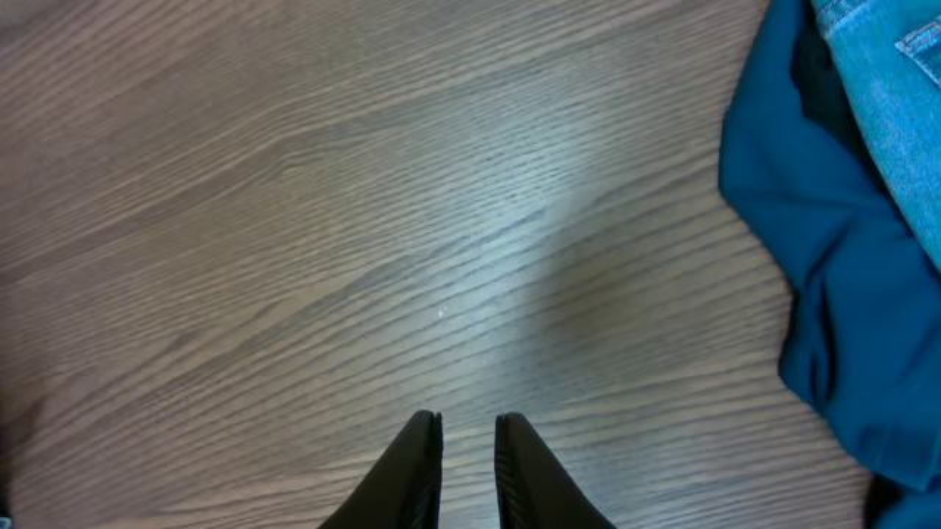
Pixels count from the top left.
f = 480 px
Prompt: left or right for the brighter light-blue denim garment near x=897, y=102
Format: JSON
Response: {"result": "right"}

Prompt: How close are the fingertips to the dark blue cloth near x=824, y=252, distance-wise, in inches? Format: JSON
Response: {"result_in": 10}

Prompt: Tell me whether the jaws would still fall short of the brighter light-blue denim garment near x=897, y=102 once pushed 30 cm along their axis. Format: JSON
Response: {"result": false}

